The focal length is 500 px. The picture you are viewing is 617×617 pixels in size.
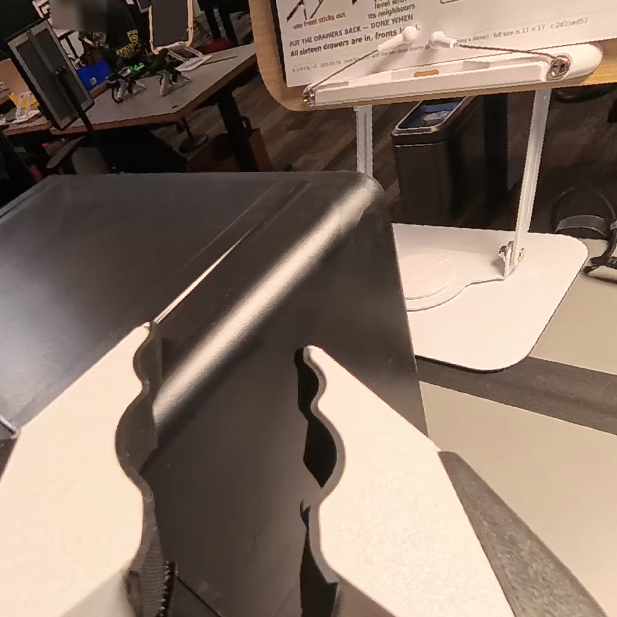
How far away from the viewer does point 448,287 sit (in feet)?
1.51

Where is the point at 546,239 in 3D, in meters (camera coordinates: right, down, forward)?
(0.200, -0.051, 0.478)

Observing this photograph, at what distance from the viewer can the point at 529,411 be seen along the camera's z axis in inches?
13.70

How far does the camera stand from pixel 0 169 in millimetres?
1864

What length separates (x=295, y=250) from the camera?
17.5 cm

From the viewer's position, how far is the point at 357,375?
210 mm

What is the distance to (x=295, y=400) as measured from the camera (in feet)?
0.58

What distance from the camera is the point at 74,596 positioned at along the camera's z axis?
0.06 m

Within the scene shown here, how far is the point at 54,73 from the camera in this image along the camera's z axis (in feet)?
6.41

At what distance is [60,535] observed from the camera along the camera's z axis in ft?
0.22
